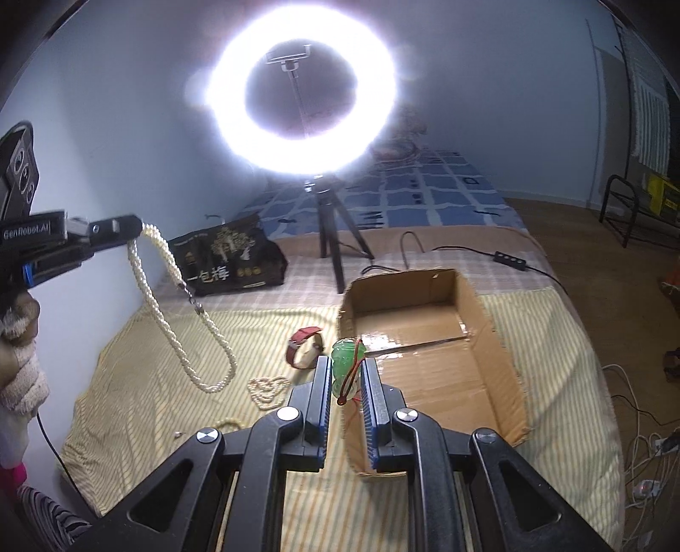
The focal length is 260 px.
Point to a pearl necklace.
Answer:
[178, 305]

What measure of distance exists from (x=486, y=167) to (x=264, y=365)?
169.9cm

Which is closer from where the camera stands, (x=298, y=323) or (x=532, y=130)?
(x=298, y=323)

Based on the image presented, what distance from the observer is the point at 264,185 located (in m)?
1.178

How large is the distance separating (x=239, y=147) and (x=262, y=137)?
4.1cm

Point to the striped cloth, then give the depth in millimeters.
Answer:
(140, 382), 358 millimeters

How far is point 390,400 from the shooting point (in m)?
0.086

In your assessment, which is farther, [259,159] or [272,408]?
[259,159]

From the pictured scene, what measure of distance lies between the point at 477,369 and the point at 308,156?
0.382 meters

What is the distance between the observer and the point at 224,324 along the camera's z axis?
440mm

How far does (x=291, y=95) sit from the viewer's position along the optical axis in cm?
29.6

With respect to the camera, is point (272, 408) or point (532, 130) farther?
point (532, 130)

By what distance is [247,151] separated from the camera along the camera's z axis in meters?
0.345

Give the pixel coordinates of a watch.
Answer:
(305, 346)

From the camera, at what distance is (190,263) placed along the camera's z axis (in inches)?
19.08

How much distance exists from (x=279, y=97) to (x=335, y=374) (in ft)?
1.270

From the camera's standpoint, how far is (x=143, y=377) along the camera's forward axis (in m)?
0.366

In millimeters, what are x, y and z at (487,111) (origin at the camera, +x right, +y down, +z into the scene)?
(863, -1094, 1091)

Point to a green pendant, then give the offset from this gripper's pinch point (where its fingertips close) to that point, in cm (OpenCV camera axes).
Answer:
(346, 361), offset (0.1, -0.4, -0.2)

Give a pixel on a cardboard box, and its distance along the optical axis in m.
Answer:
(440, 375), 0.295 m

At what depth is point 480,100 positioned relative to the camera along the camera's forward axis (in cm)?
105.3

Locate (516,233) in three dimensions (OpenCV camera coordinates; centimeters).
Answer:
(41.8, -14.9, 51.4)
